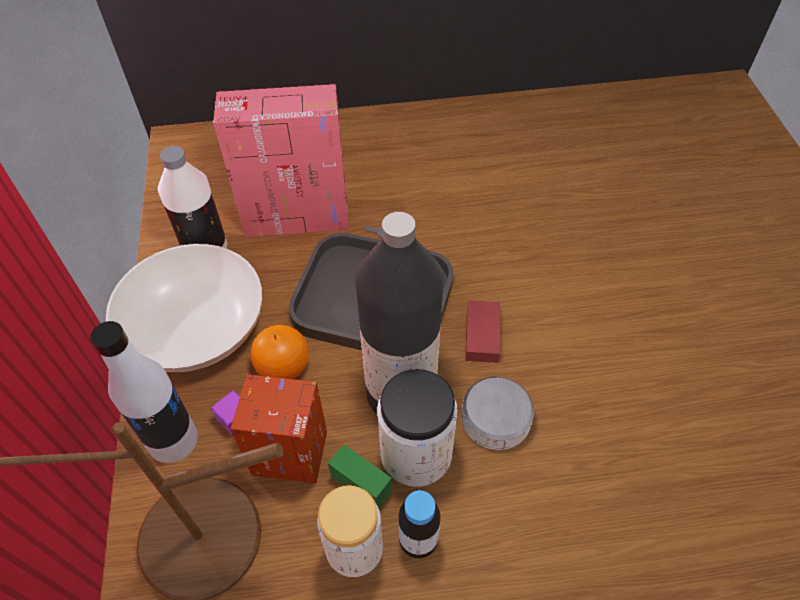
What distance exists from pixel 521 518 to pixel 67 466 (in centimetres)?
97.1

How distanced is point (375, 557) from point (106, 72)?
2.586m

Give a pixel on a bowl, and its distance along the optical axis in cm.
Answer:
(187,305), 95.9 cm

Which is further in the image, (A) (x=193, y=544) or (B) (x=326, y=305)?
(B) (x=326, y=305)

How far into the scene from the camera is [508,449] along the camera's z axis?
2.734ft

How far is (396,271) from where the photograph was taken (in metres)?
0.649

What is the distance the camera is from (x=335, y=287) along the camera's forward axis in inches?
38.45

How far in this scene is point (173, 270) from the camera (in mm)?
968

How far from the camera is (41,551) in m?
1.208

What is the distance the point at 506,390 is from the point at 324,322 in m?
0.263

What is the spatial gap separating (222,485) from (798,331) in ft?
2.510

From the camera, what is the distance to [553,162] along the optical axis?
3.700ft

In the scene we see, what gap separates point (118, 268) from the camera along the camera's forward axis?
2.151 m

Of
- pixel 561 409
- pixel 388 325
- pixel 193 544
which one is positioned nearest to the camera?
pixel 388 325

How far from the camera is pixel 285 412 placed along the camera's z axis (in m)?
0.728

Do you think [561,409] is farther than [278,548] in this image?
Yes

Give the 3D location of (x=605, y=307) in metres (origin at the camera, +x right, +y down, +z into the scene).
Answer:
(0.282, 0.010, 0.956)

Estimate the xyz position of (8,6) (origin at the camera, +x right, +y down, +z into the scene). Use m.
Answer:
(-1.699, -1.274, 3.027)

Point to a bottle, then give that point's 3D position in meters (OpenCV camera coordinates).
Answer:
[189, 201], at (-0.274, -0.128, 0.909)
